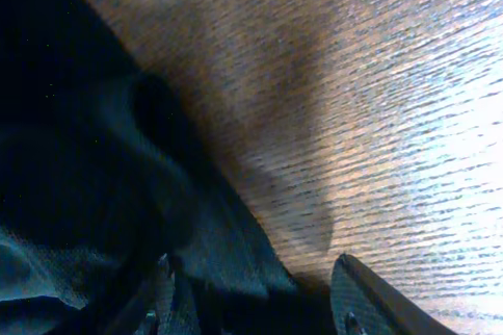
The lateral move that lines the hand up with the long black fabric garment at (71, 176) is 2.2 inches left.
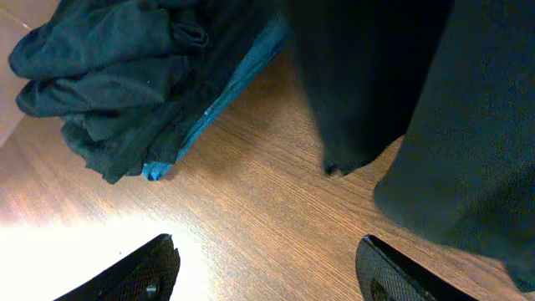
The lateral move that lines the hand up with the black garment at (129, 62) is 5.0 inches left.
